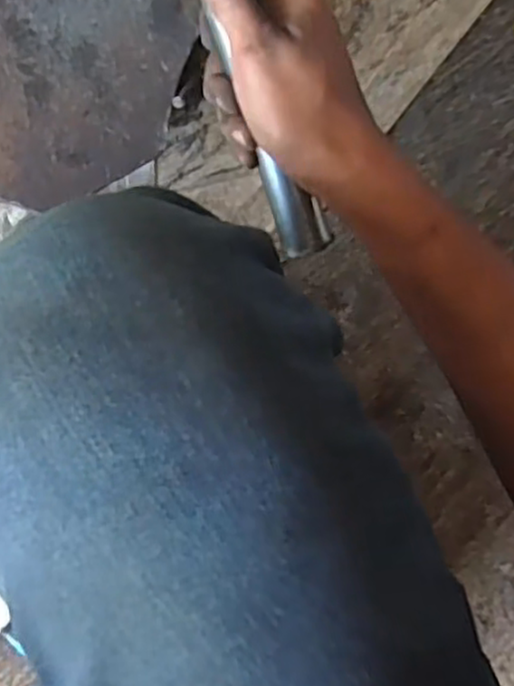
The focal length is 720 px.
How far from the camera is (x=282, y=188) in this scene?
0.373 meters

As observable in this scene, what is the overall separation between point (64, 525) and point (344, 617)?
8.5cm

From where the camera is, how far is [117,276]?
0.168 m

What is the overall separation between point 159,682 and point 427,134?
0.623m

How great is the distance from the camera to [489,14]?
0.709m

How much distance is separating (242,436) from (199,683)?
71mm

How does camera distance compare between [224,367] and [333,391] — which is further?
[333,391]

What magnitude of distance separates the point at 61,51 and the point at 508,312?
0.274 meters

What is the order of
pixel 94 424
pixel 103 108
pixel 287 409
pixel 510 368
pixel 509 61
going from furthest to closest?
pixel 509 61 → pixel 103 108 → pixel 510 368 → pixel 287 409 → pixel 94 424

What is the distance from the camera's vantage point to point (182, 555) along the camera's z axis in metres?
0.166

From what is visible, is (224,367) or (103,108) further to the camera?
(103,108)

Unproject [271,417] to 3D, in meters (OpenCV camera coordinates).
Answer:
(0.003, 0.017, 0.170)

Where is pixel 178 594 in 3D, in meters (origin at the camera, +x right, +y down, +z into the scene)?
(-0.019, 0.058, 0.171)

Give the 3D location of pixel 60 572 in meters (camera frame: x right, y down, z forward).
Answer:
(-0.046, 0.052, 0.166)

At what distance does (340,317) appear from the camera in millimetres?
697

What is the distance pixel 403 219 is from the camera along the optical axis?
1.057 ft

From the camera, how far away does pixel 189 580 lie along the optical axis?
170 millimetres

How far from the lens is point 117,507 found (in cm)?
15.8

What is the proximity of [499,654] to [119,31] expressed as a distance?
70.5cm

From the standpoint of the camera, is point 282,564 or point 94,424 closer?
point 94,424

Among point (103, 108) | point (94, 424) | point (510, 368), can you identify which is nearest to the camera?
point (94, 424)

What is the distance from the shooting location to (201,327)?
6.49 inches

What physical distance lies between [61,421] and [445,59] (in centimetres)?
65.9
